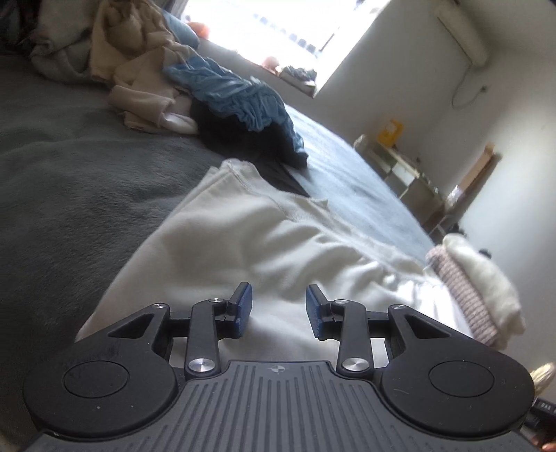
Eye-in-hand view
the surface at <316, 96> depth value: 2.06 m
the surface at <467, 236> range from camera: 1.63 m
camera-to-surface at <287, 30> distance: 2.19 m
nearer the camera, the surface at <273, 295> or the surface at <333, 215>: the surface at <273, 295>
